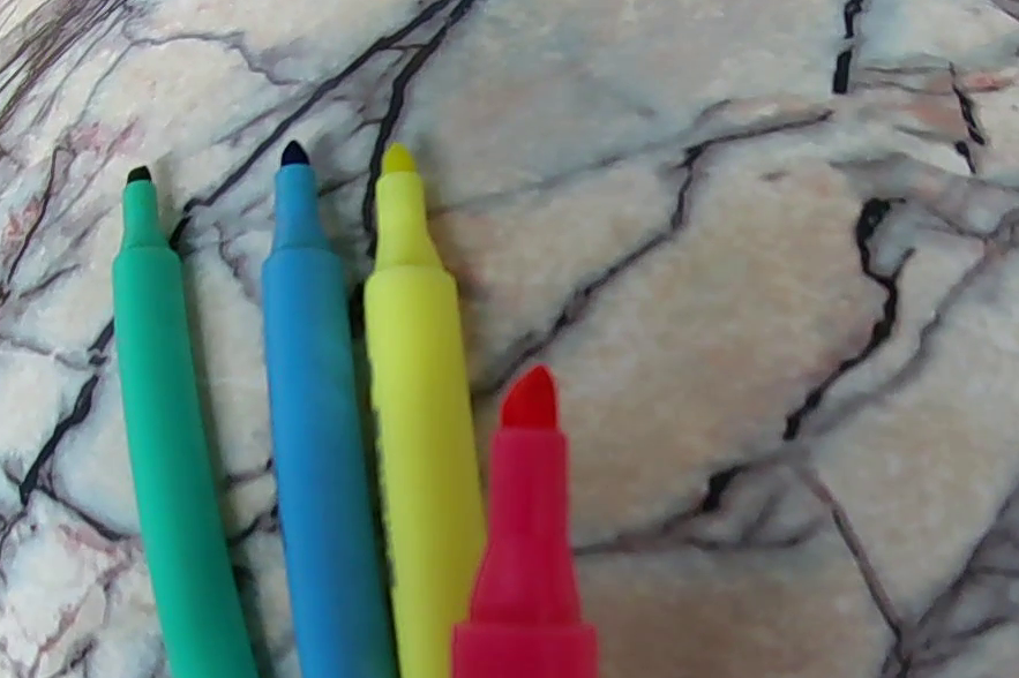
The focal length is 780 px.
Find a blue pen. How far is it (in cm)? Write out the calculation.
Pixel: (335, 559)
Edges: (279, 499), (369, 487)
Apparent span = √((369 - 279)² + (499 - 487)²) = 91 px
Physical span ≈ 1.4 cm
Distance = focal length · physical span / apparent span = 780 · 1.4 / 91 = 12.0 cm
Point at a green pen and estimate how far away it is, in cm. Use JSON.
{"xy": [211, 667], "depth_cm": 11.8}
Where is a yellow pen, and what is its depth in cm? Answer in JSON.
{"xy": [417, 351], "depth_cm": 11.6}
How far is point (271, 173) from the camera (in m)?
0.143
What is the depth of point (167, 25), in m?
0.163
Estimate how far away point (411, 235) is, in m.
0.121
